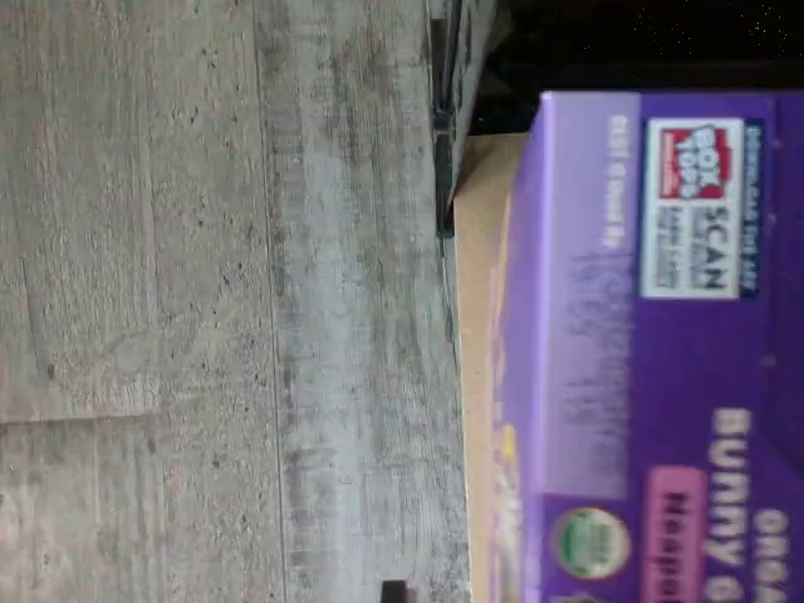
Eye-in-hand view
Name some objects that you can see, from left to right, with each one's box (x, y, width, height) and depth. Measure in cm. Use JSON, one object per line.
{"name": "black plastic crate", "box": [432, 0, 372, 235], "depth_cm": 24.7}
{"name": "brown cardboard box", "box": [455, 134, 71, 469], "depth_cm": 30.6}
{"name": "purple snack box", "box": [490, 93, 314, 510], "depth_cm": 10.5}

